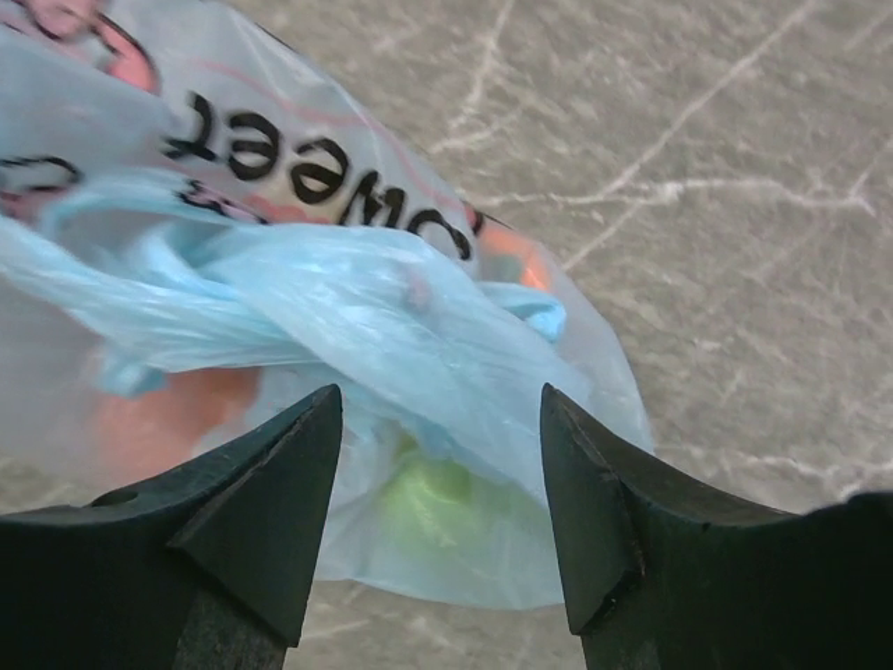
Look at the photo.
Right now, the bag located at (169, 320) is 0.083 meters from the gripper tips.
